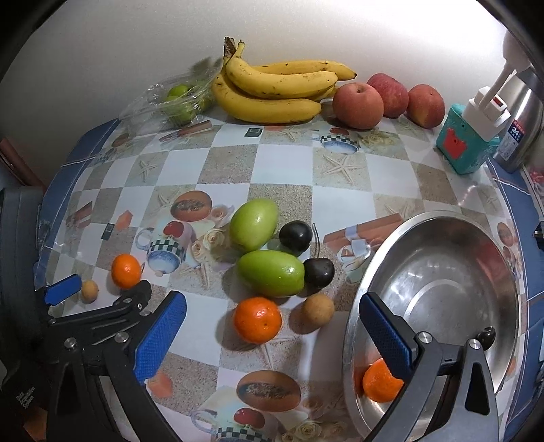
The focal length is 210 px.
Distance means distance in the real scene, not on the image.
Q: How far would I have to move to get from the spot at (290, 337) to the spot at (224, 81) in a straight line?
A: About 0.341 m
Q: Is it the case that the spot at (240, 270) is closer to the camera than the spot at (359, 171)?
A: Yes
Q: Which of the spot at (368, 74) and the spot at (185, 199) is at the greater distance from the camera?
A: The spot at (368, 74)
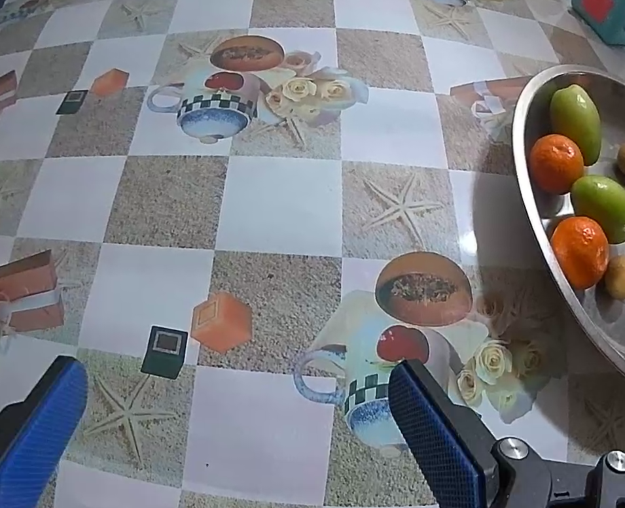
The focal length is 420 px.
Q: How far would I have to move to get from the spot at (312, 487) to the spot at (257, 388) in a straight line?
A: About 0.055 m
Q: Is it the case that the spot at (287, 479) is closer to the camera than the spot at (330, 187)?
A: Yes
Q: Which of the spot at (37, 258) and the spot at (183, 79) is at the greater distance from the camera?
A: The spot at (183, 79)
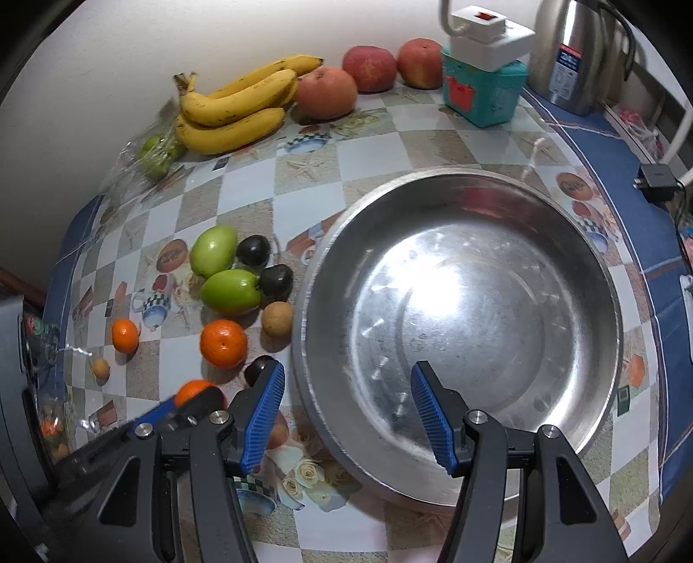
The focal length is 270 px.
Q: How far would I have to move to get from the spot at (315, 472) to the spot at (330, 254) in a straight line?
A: About 0.153 m
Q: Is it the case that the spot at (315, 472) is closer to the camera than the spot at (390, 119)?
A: Yes
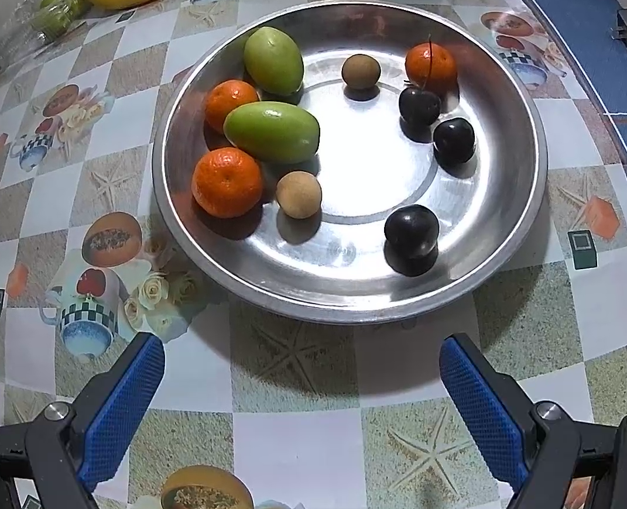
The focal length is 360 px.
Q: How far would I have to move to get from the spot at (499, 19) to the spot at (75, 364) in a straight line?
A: About 0.445 m
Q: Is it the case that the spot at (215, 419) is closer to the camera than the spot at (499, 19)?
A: Yes
